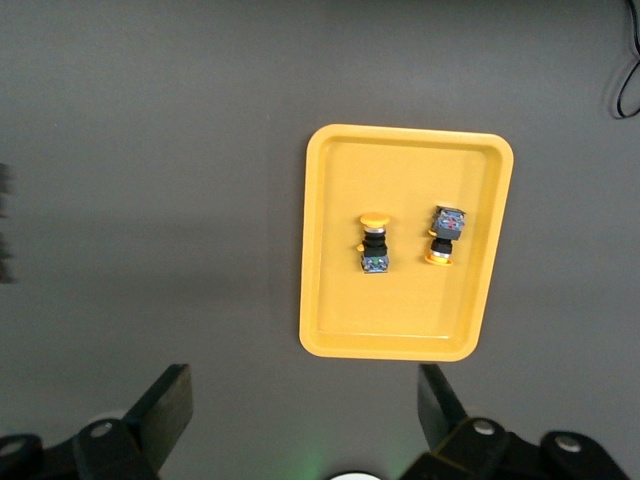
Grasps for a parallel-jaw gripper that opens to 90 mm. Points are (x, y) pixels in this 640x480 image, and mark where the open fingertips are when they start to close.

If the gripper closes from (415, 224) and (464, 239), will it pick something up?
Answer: Yes

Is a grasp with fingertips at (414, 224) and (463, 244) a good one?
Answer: Yes

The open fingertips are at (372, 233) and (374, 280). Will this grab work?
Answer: No

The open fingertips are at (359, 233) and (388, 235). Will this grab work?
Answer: Yes

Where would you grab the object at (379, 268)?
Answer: [[350, 242], [392, 240]]

